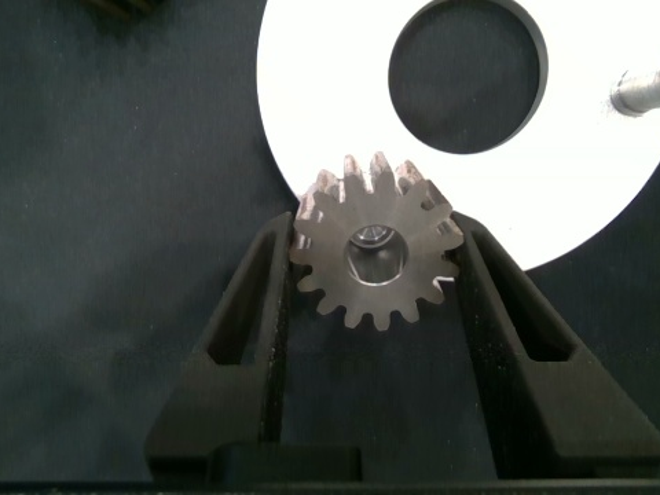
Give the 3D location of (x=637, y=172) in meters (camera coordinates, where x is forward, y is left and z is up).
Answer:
(0.142, -0.098, 0.024)

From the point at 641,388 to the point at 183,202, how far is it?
0.181 metres

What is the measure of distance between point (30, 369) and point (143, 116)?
115 mm

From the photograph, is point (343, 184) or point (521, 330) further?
point (343, 184)

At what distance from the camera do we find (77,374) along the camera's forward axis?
180 millimetres

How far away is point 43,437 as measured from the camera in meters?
0.187

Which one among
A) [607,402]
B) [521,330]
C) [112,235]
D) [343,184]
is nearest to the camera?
[607,402]

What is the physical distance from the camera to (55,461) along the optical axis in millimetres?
189

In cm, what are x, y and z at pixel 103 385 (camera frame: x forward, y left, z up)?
(18.0, 9.2, -5.6)

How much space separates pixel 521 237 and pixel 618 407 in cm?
8.8

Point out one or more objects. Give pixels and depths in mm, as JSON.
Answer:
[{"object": "white carrier disc", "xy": [322, 112], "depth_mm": 145}, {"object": "small silver gear", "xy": [373, 275], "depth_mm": 114}]

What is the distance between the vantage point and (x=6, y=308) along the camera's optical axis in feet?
0.579

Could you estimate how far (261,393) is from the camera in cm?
7.0

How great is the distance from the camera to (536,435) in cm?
6.8

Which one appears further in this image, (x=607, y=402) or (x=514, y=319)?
(x=514, y=319)

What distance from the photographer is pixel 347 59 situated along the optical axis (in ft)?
0.464

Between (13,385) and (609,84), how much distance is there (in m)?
0.248

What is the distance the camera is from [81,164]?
0.162 m
